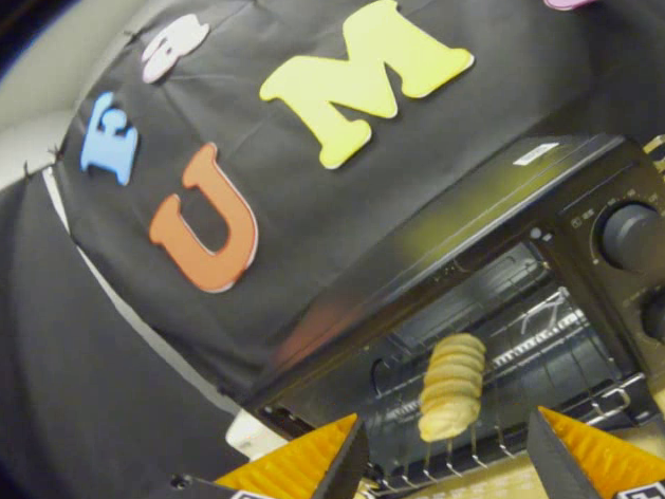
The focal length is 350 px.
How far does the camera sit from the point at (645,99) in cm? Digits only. 36.1
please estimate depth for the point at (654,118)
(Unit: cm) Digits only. 36.2
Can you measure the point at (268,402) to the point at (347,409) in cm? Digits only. 8.9
